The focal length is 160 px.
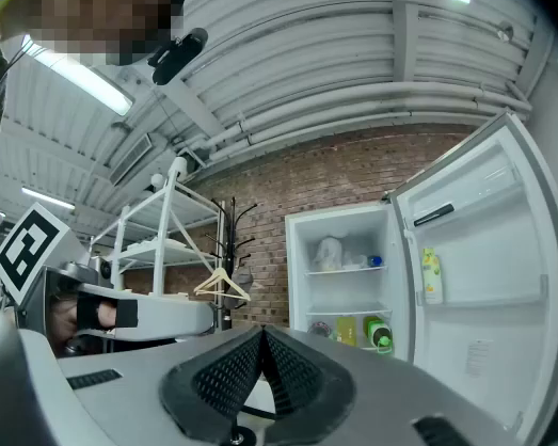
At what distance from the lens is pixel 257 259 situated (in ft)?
4.390

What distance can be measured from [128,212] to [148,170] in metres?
0.706

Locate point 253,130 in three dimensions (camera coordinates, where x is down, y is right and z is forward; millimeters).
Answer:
(-925, -240, 1505)

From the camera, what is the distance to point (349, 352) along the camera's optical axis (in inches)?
2.41

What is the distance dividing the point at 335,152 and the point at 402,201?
1114 millimetres

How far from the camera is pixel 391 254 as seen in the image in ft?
2.084

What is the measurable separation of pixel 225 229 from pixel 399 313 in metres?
1.463

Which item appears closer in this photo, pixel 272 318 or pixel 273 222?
pixel 272 318

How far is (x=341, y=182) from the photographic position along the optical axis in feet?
4.362

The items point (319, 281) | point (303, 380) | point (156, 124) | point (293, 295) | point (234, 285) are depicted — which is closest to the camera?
point (303, 380)

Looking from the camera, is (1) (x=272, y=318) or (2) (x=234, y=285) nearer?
(2) (x=234, y=285)

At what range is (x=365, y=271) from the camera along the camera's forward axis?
3.054 feet

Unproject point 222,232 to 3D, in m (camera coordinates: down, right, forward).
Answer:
(0.082, -0.543, 1.490)

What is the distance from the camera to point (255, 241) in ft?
4.603

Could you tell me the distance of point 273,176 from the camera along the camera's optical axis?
5.212ft

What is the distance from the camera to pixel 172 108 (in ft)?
4.629

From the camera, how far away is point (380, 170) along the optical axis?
125.4 cm

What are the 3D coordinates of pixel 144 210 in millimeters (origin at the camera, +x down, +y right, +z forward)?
(-150, -1280, 1260)

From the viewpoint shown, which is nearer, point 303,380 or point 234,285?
point 303,380

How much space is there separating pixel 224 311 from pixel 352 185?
136.4 centimetres

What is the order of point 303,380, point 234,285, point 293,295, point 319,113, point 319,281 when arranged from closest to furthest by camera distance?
point 303,380, point 293,295, point 234,285, point 319,281, point 319,113

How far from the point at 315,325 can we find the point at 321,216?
1.823ft

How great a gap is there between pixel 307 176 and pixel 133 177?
7.799 ft
